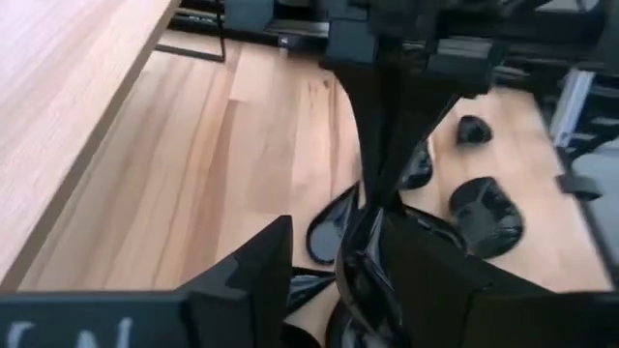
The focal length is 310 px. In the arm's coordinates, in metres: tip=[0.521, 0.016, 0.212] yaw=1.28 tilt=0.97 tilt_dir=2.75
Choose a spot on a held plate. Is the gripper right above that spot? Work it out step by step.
Held plate: at (360, 275)
Spot straight below the gripper: (293, 328)
Gap right in the image ≈ 0.017 m
Gap up in the image ≈ -0.002 m
Image right, in the arm's axes = (cos(yaw), sin(yaw)) = (cos(1.28), sin(1.28)) = (0.287, 0.958)
Image up, in the arm's axes = (-sin(yaw), cos(yaw)) = (-0.958, 0.287)
Move = gap right × image right + gap up × image up = 0.017 × (0.287, 0.958) + (-0.002) × (-0.958, 0.287) = (0.007, 0.016) m
Goal = tip + move = (0.521, 0.016) + (0.007, 0.016) = (0.528, 0.032) m
Length of the move = √(0.007² + 0.016²) = 0.017 m
Lined up (within 0.02 m)? 0.017 < 0.02, so yes
